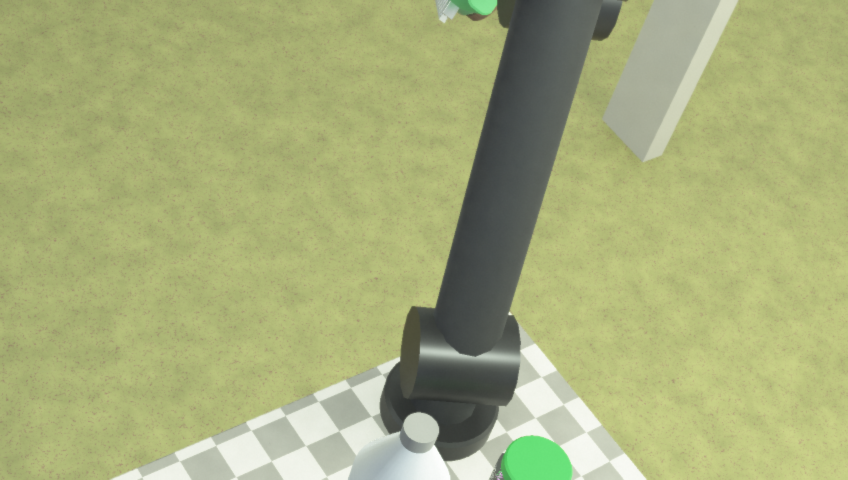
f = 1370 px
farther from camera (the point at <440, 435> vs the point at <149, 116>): point at <149, 116>
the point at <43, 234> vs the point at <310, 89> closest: point at <43, 234>
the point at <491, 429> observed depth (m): 1.5
